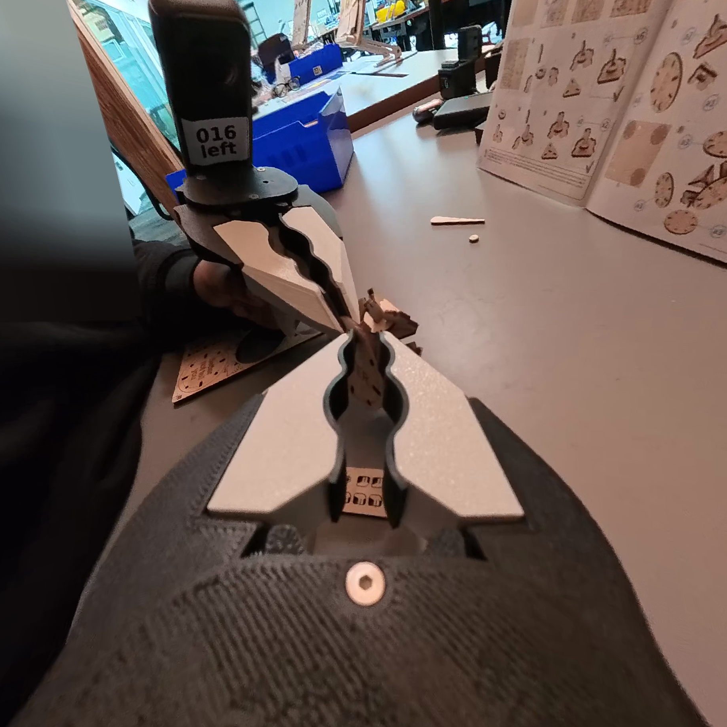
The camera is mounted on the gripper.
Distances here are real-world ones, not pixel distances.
the point at (585, 291) → the point at (671, 521) length = 5.9 inches
depth reading for the point at (701, 409) = 6.0 inches
range to the point at (286, 515) = 2.5 inches
distance camera to the point at (364, 198) = 18.3 inches
closest to lens, the point at (601, 342) or the point at (671, 521) = The point at (671, 521)
the point at (146, 218) camera distance = 169.0 inches
